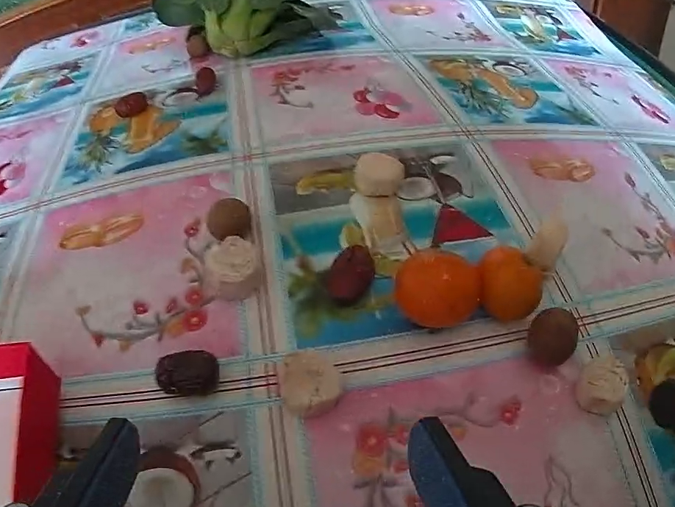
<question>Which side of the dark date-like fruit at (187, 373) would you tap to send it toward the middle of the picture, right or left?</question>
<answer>Left.</answer>
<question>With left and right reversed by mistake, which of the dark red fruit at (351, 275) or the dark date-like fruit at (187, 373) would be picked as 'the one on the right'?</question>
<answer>The dark date-like fruit.</answer>
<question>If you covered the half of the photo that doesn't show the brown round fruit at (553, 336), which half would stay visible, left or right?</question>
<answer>Right.</answer>
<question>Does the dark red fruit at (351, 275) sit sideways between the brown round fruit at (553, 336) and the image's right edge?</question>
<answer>No.</answer>
